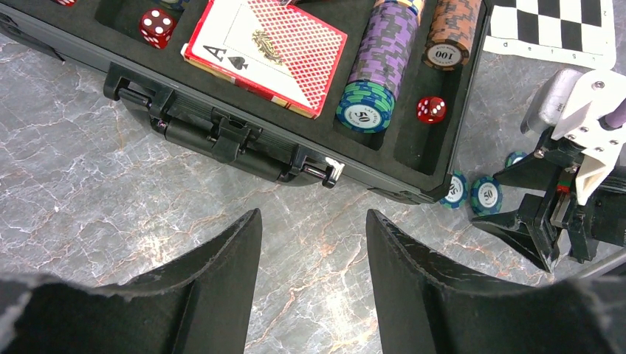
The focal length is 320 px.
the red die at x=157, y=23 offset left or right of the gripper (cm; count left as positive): +10
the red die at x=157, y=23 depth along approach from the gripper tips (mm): 118
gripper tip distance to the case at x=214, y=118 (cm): 10
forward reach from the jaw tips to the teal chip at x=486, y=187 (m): 0.12
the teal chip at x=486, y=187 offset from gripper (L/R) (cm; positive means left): -18
